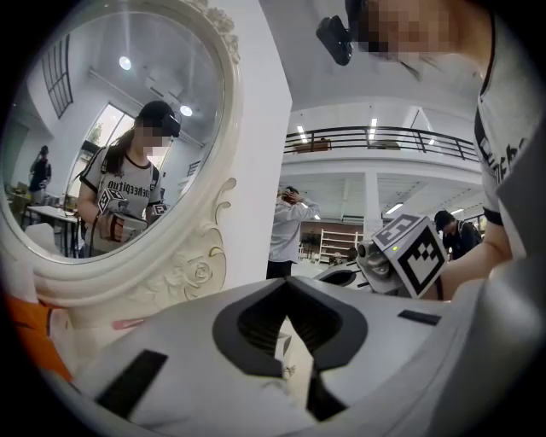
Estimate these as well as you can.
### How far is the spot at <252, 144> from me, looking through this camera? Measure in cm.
42.0 cm

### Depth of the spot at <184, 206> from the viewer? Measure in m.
0.202 m

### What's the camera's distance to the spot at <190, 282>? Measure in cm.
20.1 cm

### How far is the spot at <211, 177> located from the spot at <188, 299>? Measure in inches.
10.2 in

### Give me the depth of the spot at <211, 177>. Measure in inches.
9.8 in

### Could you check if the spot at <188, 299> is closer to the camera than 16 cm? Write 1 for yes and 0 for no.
0

